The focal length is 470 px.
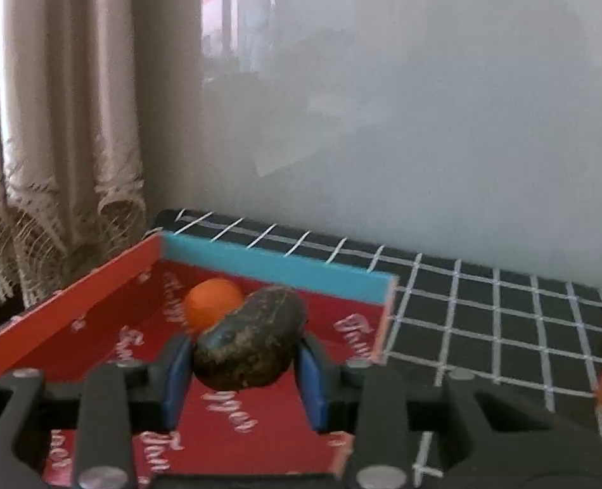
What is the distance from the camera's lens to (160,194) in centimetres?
59.4

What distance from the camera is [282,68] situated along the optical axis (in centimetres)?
48.2

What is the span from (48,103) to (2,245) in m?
0.189

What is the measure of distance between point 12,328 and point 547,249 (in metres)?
0.461

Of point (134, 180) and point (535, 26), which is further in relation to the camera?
point (134, 180)

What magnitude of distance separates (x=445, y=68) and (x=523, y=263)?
21.0 centimetres

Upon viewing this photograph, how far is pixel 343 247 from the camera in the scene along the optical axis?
0.461 m

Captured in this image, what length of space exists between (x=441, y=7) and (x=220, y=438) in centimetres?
41.0

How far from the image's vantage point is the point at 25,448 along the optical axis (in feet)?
0.206

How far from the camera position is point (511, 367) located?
0.297 meters

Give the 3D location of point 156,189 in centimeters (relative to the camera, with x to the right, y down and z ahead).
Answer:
(-18.7, -7.2, 59.5)

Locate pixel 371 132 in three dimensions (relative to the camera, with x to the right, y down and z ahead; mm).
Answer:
(73, -113, 472)

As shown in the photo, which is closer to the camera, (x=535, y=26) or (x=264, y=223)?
(x=535, y=26)

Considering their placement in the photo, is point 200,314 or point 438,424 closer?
point 438,424

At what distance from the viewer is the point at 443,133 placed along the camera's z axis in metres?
0.445

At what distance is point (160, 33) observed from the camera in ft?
1.701

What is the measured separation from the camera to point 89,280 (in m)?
0.257

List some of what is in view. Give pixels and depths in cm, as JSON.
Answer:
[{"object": "dark mottled oblong fruit", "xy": [250, 338], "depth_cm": 12.6}, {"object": "black checked tablecloth", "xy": [509, 310], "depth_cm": 36.6}, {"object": "red tray", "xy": [103, 287], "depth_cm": 27.1}]
